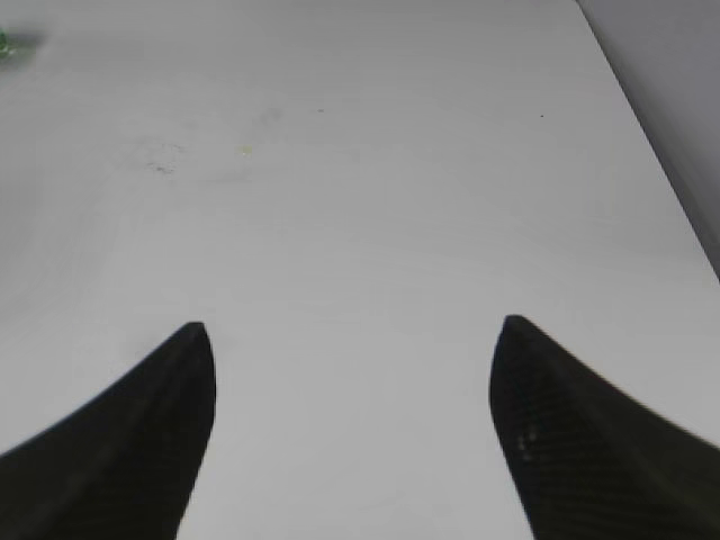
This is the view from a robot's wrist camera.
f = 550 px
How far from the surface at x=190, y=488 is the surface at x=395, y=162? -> approx. 34.6cm
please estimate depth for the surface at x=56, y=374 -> approx. 31.5cm
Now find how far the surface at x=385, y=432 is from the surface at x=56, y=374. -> approx. 18.8cm
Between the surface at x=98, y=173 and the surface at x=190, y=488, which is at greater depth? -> the surface at x=98, y=173
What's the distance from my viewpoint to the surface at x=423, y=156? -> approx. 43.2cm
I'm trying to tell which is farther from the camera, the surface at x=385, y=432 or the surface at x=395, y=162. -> the surface at x=395, y=162
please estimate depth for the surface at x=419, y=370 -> approx. 32.1cm
